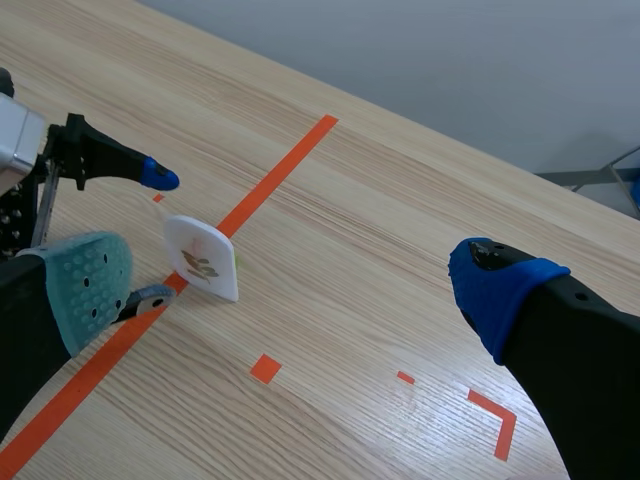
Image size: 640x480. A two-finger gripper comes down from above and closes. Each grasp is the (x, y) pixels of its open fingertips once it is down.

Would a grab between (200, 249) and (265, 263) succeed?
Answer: No

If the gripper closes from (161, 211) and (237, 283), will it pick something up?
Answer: Yes

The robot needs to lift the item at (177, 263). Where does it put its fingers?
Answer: [[149, 235], [248, 256]]

